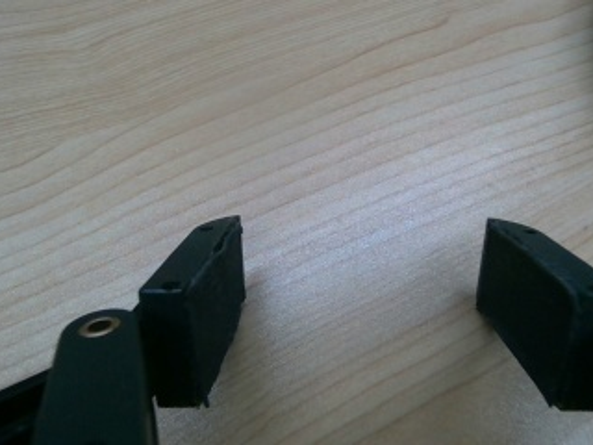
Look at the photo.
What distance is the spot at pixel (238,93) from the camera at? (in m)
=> The depth is 0.147 meters.
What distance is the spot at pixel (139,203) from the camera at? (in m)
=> The depth is 0.125 meters.
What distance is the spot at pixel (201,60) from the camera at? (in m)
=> The depth is 0.157 meters.
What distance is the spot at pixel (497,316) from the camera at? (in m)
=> The depth is 0.082 meters.
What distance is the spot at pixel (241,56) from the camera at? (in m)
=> The depth is 0.157 meters.
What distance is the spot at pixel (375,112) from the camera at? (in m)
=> The depth is 0.139 meters.
